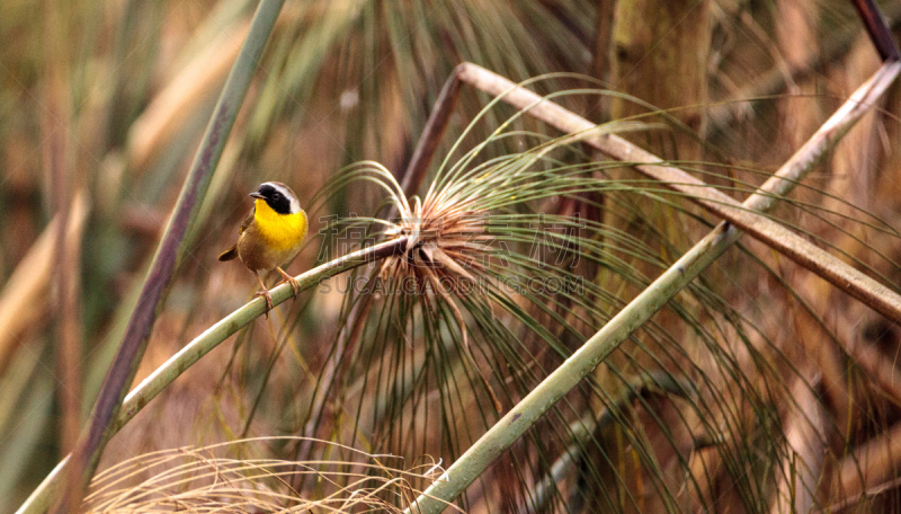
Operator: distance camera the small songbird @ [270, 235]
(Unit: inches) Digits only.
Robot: 22.8
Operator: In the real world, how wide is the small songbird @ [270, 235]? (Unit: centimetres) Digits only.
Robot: 4.6
